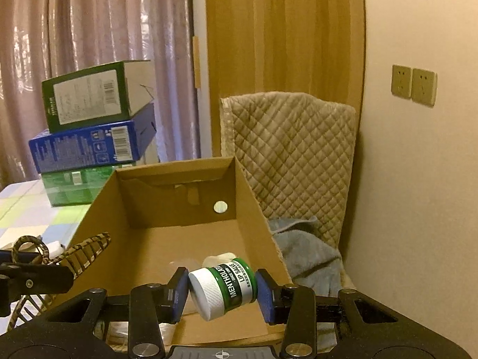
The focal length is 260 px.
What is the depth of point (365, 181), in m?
0.786
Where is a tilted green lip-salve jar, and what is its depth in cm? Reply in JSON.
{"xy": [222, 289], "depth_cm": 12.4}
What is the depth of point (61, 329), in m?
0.057
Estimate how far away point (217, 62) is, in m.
0.623
